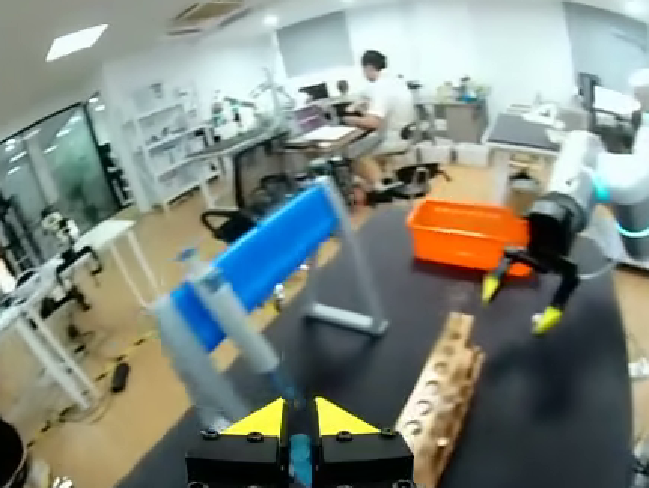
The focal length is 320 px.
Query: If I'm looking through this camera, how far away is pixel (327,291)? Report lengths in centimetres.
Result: 67 centimeters.
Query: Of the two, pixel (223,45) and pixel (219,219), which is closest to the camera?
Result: Pixel (219,219).
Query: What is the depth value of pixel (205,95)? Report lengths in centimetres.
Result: 456 centimeters.
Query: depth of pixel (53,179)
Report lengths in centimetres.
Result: 380 centimeters.
